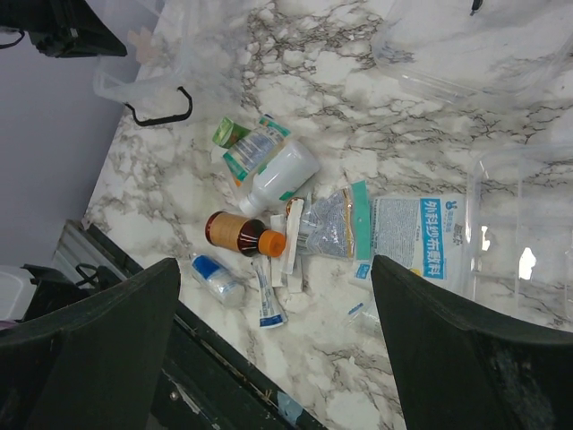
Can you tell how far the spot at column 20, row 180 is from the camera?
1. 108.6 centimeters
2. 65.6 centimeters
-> 2
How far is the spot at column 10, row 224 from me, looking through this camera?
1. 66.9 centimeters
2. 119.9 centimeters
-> 1
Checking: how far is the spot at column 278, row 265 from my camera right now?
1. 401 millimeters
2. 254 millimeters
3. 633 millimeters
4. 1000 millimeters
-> 1
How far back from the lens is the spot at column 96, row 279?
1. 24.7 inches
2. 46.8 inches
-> 1
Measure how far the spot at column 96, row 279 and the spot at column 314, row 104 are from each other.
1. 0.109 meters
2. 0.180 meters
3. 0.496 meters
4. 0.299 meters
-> 3
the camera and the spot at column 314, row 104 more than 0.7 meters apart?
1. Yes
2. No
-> 2
